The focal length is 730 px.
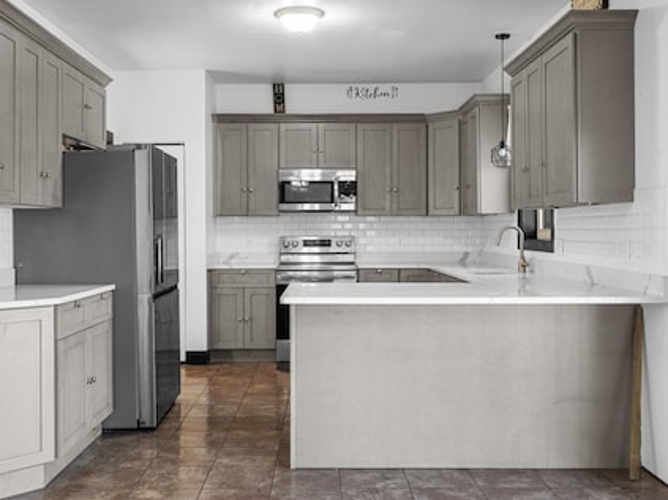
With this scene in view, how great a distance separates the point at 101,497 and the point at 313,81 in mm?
4928

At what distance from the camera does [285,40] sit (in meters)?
5.78

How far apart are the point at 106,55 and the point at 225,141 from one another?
1.45m

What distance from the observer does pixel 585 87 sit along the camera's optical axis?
3834mm

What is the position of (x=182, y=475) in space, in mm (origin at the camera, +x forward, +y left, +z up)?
(3784, 783, -1163)

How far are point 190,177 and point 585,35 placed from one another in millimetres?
4057

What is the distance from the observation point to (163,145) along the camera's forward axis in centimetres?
687

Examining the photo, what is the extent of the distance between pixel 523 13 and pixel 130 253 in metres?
3.18

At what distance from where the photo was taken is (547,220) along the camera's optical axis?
5.47 m

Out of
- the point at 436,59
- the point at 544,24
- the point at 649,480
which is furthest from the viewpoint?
the point at 436,59

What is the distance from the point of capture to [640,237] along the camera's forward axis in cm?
384

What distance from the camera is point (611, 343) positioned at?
388cm

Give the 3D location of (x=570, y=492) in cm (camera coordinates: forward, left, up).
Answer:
(356, -113, -116)

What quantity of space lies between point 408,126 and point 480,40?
5.11ft

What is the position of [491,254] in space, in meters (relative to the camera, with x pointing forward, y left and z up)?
(7.16, -1.53, -0.04)

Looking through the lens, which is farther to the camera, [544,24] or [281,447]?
[544,24]

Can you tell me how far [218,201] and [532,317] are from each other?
4104mm

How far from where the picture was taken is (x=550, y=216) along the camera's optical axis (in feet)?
17.7

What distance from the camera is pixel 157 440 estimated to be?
4398 millimetres

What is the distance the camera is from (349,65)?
6698 mm

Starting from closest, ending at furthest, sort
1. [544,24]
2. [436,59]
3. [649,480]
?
1. [649,480]
2. [544,24]
3. [436,59]

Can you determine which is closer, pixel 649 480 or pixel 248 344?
pixel 649 480

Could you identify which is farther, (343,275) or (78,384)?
(343,275)
